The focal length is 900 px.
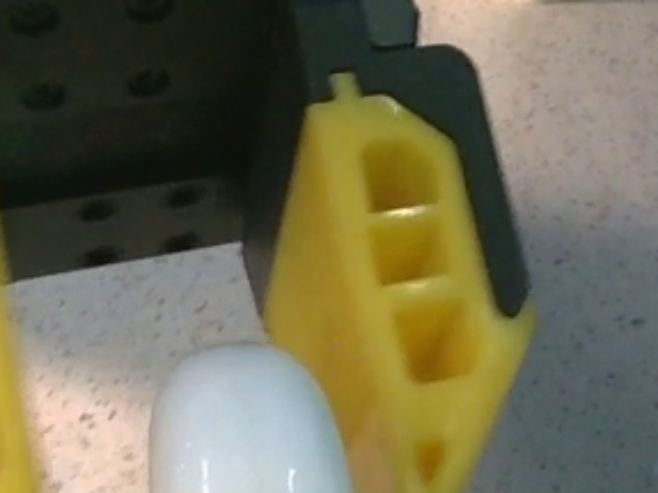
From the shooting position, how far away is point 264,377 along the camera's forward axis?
91 millimetres

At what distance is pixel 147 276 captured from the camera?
39.4 centimetres

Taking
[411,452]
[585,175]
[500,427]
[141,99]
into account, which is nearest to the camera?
[411,452]

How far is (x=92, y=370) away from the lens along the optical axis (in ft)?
1.20

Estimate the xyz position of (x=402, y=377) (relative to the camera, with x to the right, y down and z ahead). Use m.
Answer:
(0.009, 0.016, 0.113)

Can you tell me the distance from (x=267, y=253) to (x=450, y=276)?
0.04 metres

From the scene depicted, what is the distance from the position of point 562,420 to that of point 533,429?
13 millimetres

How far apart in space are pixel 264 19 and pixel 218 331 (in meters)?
0.26

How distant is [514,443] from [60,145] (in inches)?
9.92

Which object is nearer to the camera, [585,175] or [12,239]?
[12,239]

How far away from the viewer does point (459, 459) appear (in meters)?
0.11

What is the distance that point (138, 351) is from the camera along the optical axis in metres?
0.37

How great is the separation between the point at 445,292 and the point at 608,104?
0.37 metres

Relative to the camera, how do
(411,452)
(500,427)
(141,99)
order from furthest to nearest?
1. (500,427)
2. (141,99)
3. (411,452)

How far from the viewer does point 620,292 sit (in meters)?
0.39

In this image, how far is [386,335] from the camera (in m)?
0.11

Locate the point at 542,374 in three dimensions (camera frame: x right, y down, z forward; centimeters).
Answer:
(8.4, 5.1, 36.6)

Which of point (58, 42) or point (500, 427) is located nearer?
point (58, 42)

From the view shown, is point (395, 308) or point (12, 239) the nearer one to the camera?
point (395, 308)

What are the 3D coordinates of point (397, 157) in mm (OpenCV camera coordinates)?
(9, -12, 124)

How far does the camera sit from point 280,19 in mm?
131

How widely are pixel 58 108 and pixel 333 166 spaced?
0.05 meters

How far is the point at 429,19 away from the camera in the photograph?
1.651 feet
